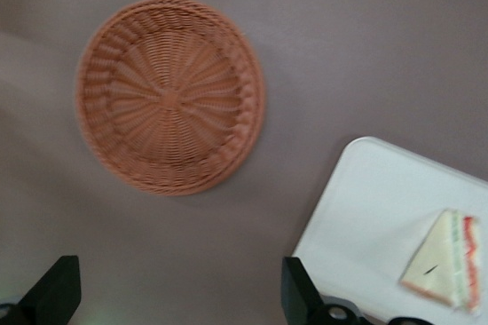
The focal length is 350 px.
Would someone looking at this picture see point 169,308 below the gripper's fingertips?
yes
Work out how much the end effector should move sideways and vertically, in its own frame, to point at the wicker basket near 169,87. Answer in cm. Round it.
5 cm to the left / 9 cm up
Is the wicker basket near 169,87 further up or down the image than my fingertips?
up
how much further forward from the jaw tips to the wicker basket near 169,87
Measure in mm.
407 mm
